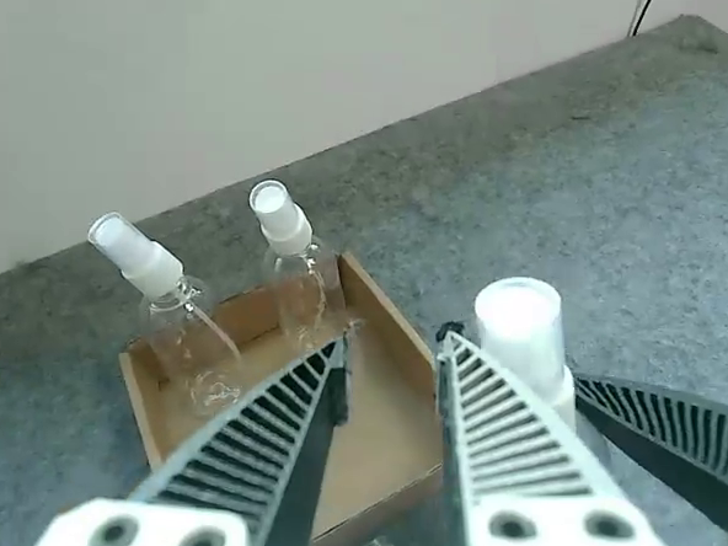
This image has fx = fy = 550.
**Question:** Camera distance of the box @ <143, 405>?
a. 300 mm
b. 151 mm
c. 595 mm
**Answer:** a

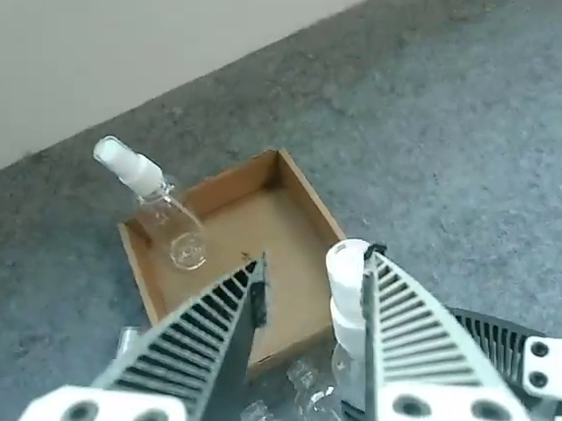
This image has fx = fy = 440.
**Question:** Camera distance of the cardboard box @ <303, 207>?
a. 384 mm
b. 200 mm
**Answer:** a

